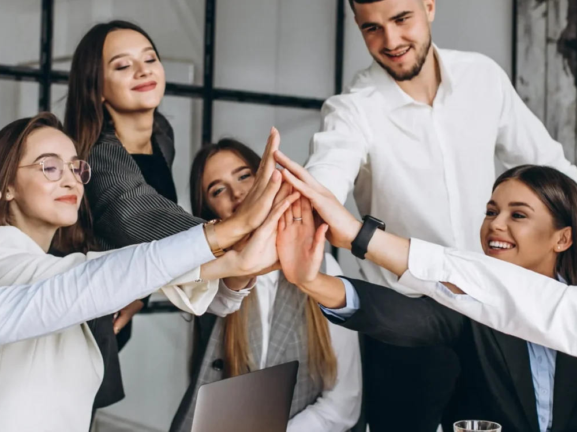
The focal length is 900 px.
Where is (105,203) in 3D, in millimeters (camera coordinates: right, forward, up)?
(-427, 2095, 30)

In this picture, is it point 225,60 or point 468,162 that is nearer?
point 468,162

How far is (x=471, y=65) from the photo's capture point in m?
2.67

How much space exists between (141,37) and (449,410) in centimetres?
120

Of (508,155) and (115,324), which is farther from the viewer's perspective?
(508,155)

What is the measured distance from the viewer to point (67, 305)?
1604mm

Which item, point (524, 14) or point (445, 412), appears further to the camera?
point (524, 14)

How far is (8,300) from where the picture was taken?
64.7 inches

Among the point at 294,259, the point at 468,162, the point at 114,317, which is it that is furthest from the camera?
the point at 468,162

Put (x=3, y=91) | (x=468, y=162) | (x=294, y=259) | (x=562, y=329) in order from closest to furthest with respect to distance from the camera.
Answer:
(x=562, y=329), (x=294, y=259), (x=468, y=162), (x=3, y=91)

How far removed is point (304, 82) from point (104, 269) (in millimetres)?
2815

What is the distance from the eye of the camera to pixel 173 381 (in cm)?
389

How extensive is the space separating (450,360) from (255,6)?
228cm

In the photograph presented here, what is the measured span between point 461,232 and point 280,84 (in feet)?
5.91

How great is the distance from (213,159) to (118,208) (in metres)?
0.54

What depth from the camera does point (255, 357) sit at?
235 centimetres

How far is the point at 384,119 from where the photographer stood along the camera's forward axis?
2.55 m

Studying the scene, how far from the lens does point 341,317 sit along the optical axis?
72.1 inches

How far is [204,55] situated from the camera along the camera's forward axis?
3.94m

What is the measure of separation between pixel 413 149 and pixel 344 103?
0.25 m

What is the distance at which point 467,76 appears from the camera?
265 cm

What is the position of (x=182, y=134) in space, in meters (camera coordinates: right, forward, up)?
(-0.46, 3.88, 0.35)

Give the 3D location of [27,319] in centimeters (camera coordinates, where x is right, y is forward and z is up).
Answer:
(-47, 161, -19)
